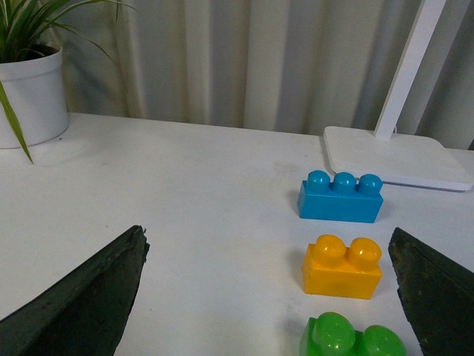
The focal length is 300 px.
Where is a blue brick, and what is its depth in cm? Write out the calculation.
Position in the image: (341, 196)
Opposite edges: (339, 220), (342, 172)
Size in the image = sqrt((342 - 339)^2 + (220 - 172)^2) = 48 px
Physical size: about 6.3 cm
Distance = focal length * physical size / size in the image = 300 * 6.3 / 48 = 39.4 cm
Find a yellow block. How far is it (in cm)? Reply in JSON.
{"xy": [342, 268], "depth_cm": 26.7}
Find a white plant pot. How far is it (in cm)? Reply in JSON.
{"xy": [29, 97], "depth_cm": 44.9}
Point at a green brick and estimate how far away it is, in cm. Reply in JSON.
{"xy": [355, 337], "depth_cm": 20.3}
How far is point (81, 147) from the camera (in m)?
0.51
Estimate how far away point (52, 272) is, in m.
0.29
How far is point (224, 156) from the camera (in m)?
0.50
